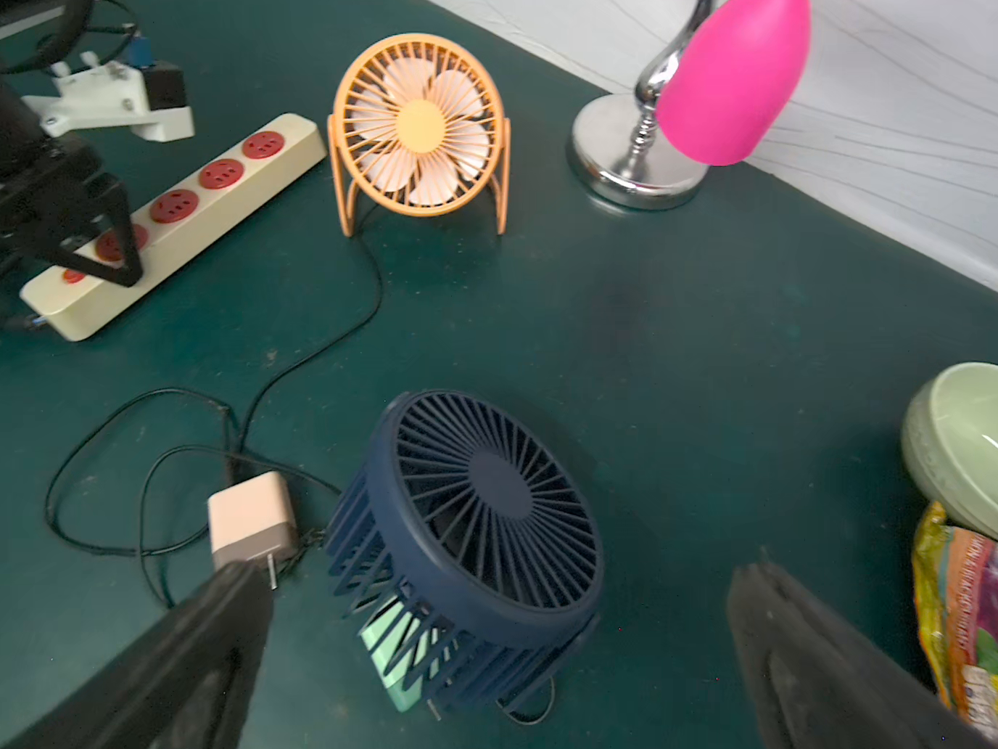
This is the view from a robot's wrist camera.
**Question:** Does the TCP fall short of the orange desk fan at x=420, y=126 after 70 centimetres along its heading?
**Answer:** No.

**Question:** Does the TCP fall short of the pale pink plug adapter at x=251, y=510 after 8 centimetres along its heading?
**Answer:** Yes.

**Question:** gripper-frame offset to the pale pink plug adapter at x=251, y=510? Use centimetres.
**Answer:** 14.6 left / 14.2 down / 15.0 forward

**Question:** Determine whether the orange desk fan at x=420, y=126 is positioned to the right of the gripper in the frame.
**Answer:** No.

